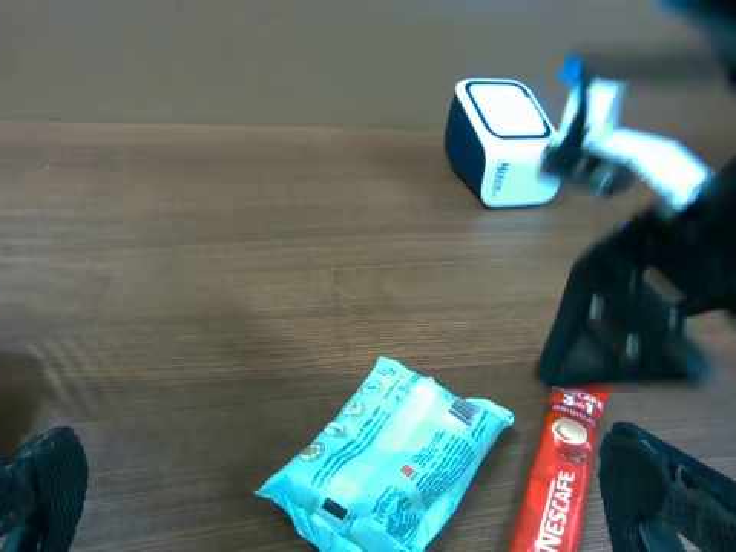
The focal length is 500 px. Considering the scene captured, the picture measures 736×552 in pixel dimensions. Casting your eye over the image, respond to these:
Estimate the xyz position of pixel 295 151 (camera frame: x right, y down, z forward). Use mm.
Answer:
(-81, -137, 544)

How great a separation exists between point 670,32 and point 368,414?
641 millimetres

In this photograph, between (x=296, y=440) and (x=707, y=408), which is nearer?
(x=296, y=440)

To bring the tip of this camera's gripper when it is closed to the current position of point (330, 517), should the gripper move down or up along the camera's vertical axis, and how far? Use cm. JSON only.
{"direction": "down", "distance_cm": 6.7}

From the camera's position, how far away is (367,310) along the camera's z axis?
356mm

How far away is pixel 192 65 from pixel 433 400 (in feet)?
1.506

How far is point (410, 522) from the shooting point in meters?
0.211

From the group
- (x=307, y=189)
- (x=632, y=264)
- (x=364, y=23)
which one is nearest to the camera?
(x=632, y=264)

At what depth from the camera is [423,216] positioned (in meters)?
0.468

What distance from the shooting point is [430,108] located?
62.3 cm

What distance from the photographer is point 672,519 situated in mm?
74

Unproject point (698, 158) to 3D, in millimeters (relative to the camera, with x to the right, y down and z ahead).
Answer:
(429, -153, 663)

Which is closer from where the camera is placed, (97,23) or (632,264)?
(632,264)

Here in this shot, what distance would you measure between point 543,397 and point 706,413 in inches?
4.08

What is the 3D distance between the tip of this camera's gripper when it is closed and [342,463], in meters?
0.140

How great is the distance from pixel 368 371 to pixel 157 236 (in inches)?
8.31

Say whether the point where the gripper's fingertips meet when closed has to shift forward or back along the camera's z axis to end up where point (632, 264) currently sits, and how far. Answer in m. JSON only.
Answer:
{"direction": "forward", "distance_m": 0.119}

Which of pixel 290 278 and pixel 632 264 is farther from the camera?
pixel 290 278

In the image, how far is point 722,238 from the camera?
0.211 metres

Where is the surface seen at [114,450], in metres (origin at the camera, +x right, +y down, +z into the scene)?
(-0.131, 0.089, 0.248)

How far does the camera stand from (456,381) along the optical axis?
1.031 feet

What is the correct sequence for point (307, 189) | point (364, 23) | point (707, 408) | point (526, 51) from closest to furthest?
point (707, 408)
point (307, 189)
point (364, 23)
point (526, 51)

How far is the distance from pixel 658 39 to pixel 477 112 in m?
0.319

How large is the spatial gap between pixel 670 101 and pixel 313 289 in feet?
1.976

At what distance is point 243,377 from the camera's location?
0.968 feet

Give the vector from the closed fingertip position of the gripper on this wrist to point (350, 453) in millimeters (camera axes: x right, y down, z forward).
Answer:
(-3, 48, 136)

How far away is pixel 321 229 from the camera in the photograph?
0.431m
